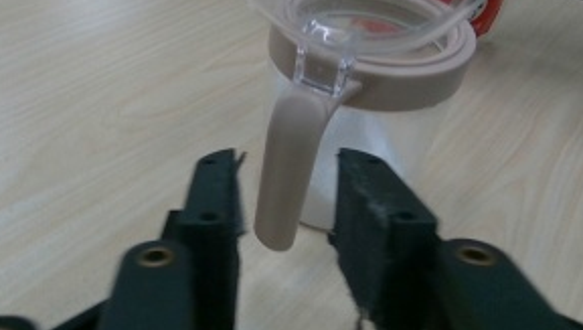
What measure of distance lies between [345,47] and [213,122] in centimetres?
13.7

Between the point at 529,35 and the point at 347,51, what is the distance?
1.038ft

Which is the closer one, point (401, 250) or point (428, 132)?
point (401, 250)

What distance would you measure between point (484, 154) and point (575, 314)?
0.099 meters

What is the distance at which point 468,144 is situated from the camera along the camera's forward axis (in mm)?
276

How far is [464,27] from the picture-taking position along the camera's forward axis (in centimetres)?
17.6

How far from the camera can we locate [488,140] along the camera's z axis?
0.919 ft

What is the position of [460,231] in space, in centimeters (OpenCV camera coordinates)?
(8.3, 3.3, 22.7)

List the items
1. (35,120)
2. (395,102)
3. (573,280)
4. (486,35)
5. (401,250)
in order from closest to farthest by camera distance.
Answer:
(401,250)
(395,102)
(573,280)
(35,120)
(486,35)

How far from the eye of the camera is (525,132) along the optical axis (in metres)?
0.291

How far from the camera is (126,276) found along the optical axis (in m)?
0.065

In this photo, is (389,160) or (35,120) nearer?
(389,160)

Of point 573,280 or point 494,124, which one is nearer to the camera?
point 573,280

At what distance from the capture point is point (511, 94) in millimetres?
321

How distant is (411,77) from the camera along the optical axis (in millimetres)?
150

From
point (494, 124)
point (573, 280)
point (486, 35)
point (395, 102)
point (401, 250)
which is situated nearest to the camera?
point (401, 250)

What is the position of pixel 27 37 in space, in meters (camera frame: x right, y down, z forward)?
(-0.193, -0.093, 0.303)

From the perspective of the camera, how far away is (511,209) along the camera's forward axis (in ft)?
0.792

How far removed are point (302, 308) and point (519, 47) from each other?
0.300 m

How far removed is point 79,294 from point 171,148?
9.3 cm

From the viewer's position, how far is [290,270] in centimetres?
19.8

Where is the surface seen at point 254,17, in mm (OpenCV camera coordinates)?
(-32, -123, 362)

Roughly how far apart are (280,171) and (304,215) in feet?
0.216
